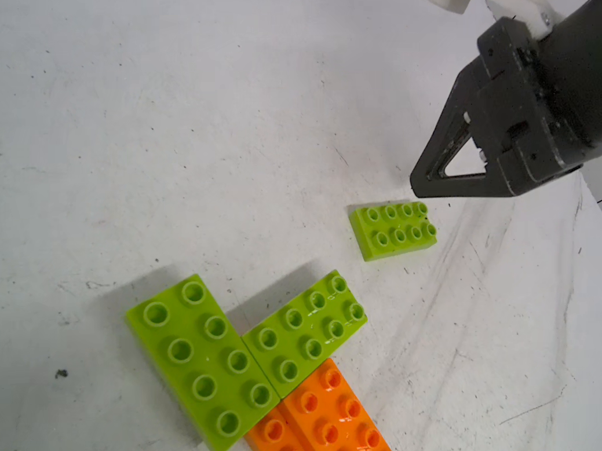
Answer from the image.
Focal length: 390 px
The green brick at (216,379) has a depth from the camera of sixteen centimetres.
The estimated depth of the lime-green brick at (393,230) from the camera is twenty-six centimetres.
For the lime-green brick at (393,230), the width is three centimetres.
The estimate for the length of the green brick at (216,379) is six centimetres.
As the crow flies, the lime-green brick at (393,230) to the green brick at (216,379) is fifteen centimetres.
